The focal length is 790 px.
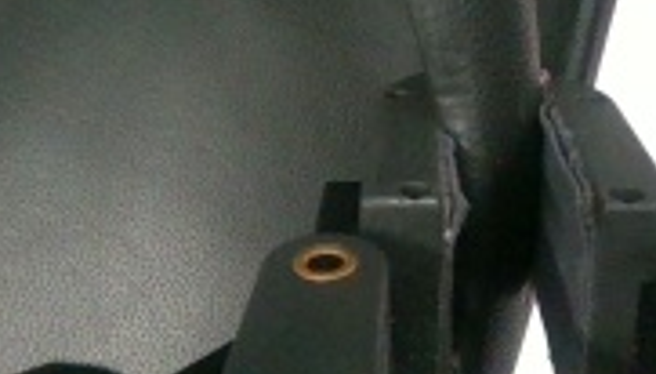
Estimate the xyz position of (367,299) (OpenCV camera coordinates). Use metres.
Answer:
(0.004, 0.010, 0.070)

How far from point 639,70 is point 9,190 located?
0.907ft

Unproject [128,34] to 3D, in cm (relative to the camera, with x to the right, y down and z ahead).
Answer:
(-4.2, -3.3, 17.1)

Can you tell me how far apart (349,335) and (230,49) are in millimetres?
113

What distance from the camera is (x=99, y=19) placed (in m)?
0.170

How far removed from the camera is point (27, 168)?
6.75 inches

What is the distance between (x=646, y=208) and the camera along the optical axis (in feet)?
0.246

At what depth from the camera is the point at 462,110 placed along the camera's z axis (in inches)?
3.85

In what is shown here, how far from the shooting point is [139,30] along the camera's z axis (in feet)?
0.559

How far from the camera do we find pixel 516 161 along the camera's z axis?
0.328 feet

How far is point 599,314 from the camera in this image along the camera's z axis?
3.03 inches

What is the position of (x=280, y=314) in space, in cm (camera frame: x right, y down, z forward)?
(-0.4, 1.1, 6.9)

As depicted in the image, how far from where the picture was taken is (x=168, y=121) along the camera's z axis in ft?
0.556

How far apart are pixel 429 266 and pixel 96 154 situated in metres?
0.109

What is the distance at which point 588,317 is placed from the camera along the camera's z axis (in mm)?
77
